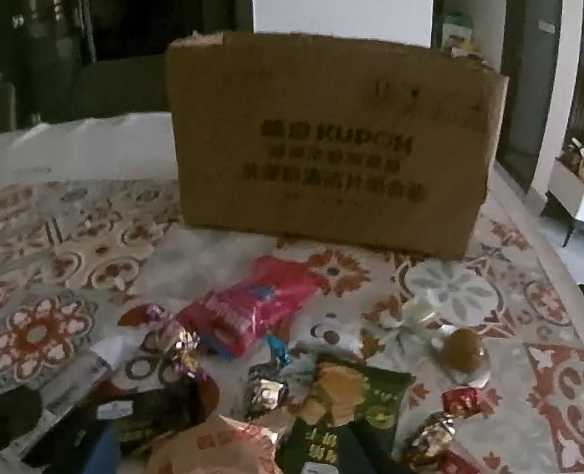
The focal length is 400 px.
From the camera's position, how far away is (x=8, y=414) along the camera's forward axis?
10.1cm

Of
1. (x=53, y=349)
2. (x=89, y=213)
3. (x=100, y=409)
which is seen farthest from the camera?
(x=89, y=213)

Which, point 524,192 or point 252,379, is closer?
point 252,379

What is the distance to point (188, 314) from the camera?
22.7cm

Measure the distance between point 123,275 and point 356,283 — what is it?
16.4cm

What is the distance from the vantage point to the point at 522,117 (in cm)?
268.2

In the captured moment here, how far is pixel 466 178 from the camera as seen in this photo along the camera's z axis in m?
0.265

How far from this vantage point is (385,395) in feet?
0.601

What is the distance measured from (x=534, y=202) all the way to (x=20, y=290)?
9.117 ft

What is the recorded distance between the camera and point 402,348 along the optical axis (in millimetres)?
225

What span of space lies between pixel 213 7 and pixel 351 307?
4.837 ft

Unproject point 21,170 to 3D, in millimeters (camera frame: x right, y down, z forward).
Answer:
(-374, -114, 477)

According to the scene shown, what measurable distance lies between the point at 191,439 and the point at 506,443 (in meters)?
0.161

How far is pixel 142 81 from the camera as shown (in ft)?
2.336

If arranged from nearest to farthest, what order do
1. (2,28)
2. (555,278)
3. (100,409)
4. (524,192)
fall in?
(100,409)
(555,278)
(2,28)
(524,192)

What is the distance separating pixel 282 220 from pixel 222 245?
0.164ft

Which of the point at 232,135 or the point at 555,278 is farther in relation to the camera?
the point at 555,278

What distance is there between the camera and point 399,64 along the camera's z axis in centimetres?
23.4

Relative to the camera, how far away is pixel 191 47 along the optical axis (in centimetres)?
24.6

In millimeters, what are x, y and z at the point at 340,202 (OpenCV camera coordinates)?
(35, -26, 294)

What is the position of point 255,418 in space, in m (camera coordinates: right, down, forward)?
(-0.015, 0.080, 0.166)

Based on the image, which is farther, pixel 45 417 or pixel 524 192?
pixel 524 192

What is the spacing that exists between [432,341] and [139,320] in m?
0.181
